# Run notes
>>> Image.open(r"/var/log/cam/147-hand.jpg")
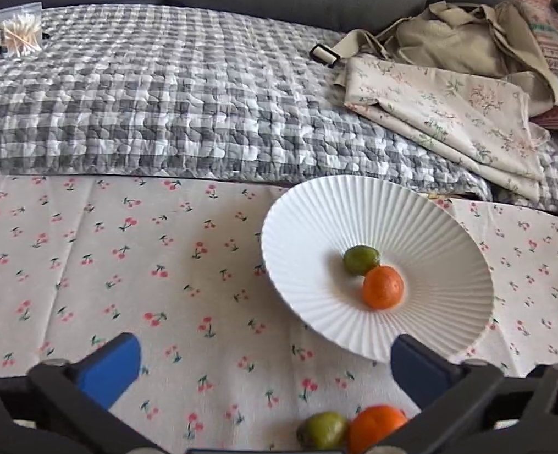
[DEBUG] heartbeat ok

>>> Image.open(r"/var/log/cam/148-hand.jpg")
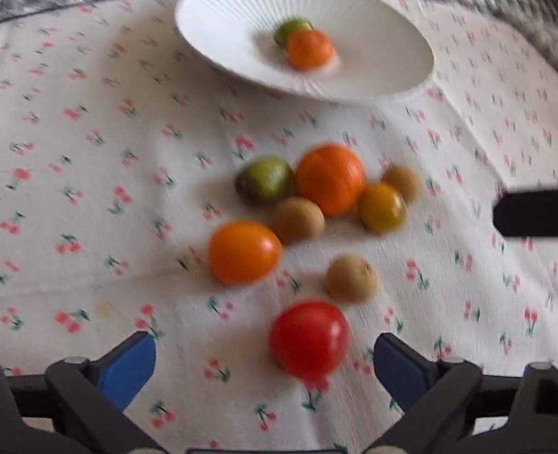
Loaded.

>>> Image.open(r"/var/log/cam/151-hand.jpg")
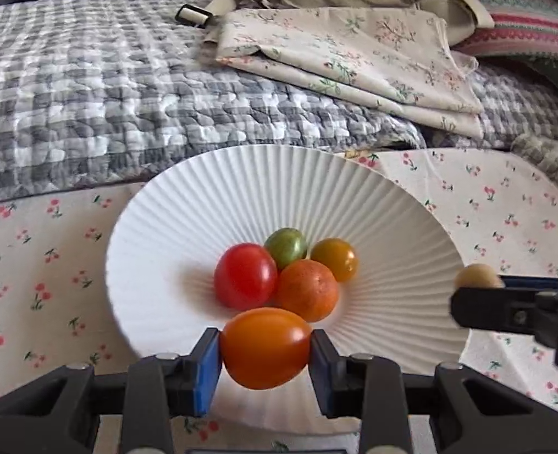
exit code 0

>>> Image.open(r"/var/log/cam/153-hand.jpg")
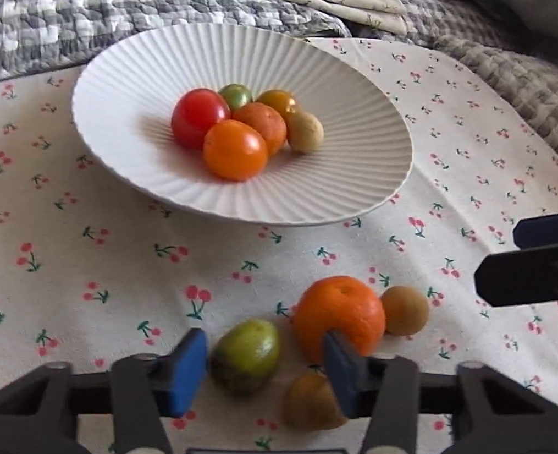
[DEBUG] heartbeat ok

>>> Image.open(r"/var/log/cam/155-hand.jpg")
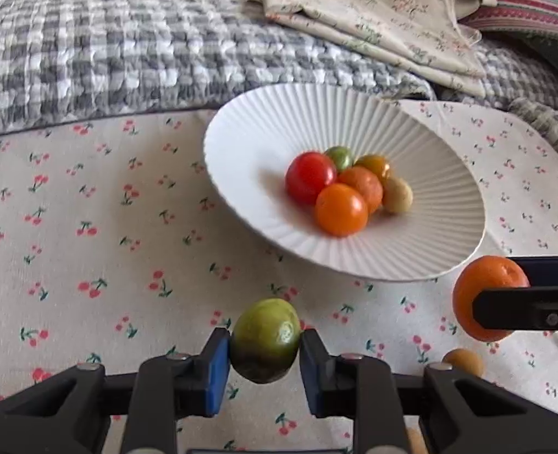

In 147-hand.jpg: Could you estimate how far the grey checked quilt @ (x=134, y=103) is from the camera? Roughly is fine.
Roughly 426 mm.
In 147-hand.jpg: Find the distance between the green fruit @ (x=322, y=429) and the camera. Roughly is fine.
The depth is 242 mm.
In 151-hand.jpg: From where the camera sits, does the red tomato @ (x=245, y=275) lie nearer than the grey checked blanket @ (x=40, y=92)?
yes
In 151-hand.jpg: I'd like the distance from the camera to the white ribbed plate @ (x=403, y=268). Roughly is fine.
Close to 260 mm.
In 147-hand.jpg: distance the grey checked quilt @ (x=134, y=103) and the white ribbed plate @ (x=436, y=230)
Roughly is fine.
It comes to 352 mm.
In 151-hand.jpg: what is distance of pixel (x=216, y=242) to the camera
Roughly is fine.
The camera is 262 mm from pixel (x=216, y=242).
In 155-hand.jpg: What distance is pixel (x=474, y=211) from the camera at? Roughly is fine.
It's about 286 mm away.
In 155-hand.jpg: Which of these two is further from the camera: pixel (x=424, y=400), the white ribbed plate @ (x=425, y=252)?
The white ribbed plate @ (x=425, y=252), by depth.
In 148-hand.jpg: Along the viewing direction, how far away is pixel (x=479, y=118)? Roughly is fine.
About 342 mm from the camera.
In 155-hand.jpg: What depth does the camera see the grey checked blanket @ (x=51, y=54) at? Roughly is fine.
The grey checked blanket @ (x=51, y=54) sits about 309 mm away.
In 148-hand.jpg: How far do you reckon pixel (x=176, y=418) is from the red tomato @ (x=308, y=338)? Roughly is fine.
73 mm
